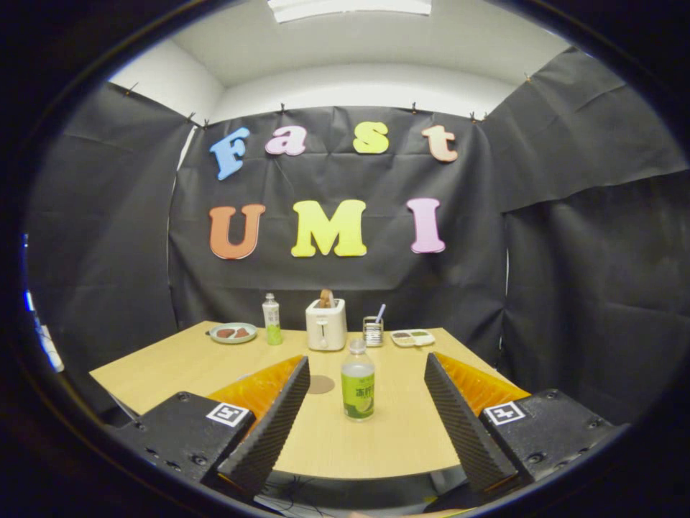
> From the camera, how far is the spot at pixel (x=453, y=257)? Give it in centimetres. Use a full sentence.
The distance from the camera to the spot at pixel (x=453, y=257) is 99.9 centimeters.
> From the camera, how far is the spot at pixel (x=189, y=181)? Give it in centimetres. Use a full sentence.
Along the camera's viewing axis, the spot at pixel (x=189, y=181) is 105.7 centimeters out.
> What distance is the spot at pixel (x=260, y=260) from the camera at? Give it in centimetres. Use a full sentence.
From the lens, the spot at pixel (x=260, y=260) is about 101.8 centimeters away.
